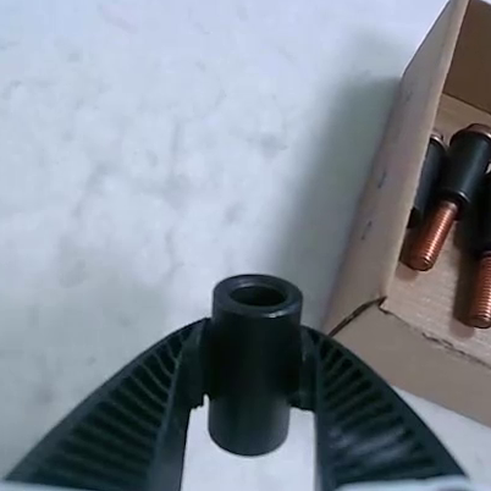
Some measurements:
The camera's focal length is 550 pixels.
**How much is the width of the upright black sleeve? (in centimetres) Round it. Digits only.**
2

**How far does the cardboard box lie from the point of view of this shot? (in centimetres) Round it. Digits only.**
18

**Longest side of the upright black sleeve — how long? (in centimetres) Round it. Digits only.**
4

